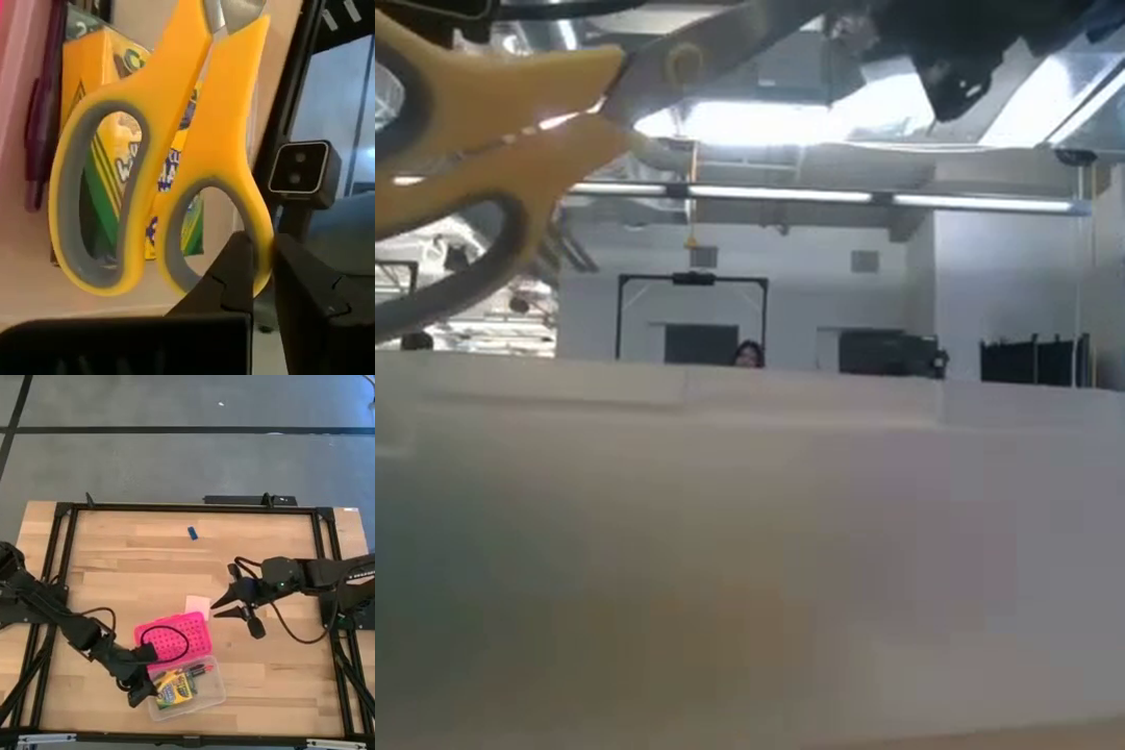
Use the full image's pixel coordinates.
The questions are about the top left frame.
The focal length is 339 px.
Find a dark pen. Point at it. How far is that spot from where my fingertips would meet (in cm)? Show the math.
Where the fingertips would meet: pixel (263, 249), depth ≈ 11.0 cm
Dark pen: pixel (42, 114), depth ≈ 14.5 cm
Forward = object depth - fingertip depth = 14.5 - 11.0 = 3.5 cm
Right of the fingertips ≈ -9.2 cm
Down from the fingertips ≈ -5.2 cm
Total distance = √(forward² + right² + down²) = √(3.5² + (-9.2)² + (-5.2)²) = 11.1 cm
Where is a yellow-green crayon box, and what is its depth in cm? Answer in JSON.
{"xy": [121, 136], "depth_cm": 14.0}
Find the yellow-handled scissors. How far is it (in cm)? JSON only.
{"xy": [156, 156], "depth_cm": 9.9}
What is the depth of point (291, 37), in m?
0.316
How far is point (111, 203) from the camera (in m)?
0.139
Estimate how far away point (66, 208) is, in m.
0.110
